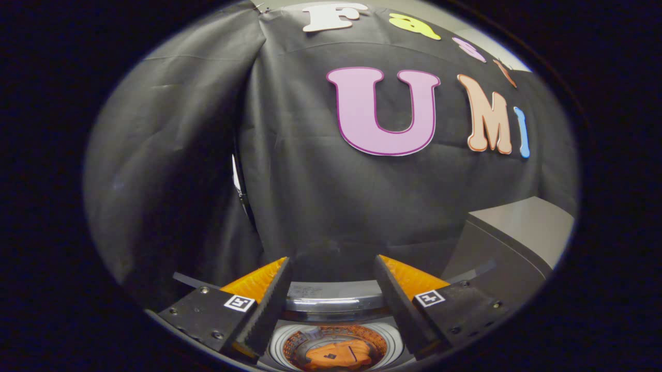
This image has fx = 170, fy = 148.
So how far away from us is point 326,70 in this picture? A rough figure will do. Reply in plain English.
The estimated depth of point 326,70 from the camera is 0.29 meters.
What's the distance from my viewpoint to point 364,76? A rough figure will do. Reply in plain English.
Seen from the camera, point 364,76 lies at a depth of 0.28 meters.
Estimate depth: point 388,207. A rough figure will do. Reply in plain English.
Point 388,207 sits 0.38 meters from the camera.
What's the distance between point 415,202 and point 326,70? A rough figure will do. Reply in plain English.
Point 415,202 and point 326,70 are 0.41 meters apart.
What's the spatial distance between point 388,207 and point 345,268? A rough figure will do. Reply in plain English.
The direct distance between point 388,207 and point 345,268 works out to 0.22 meters.
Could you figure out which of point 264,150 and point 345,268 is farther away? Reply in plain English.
Of point 264,150 and point 345,268, the one sitting further away is point 345,268.
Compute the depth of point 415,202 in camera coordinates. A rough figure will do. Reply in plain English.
In this image, the depth of point 415,202 is roughly 0.37 meters.
